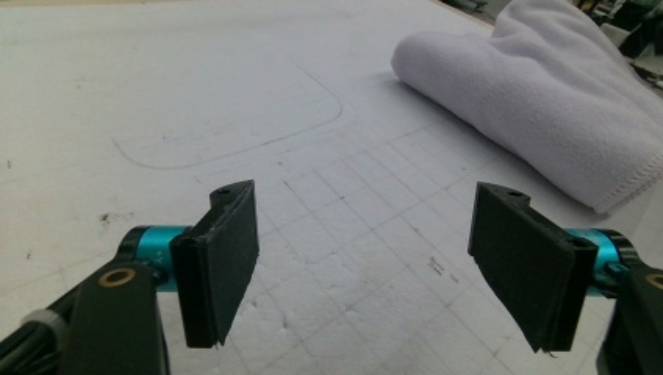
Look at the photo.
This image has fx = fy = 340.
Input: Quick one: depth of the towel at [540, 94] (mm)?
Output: 207 millimeters
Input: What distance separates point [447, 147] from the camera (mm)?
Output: 229 millimeters
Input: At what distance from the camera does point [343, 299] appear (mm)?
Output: 136 millimeters
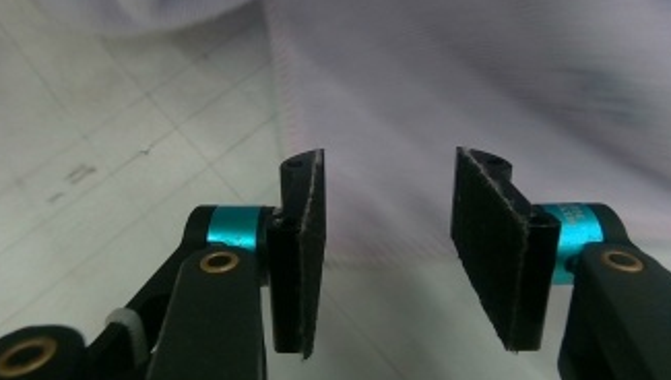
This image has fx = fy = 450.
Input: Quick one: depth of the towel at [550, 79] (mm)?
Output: 136 millimeters
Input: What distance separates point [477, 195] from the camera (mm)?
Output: 87 millimeters
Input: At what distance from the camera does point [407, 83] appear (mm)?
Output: 141 millimeters
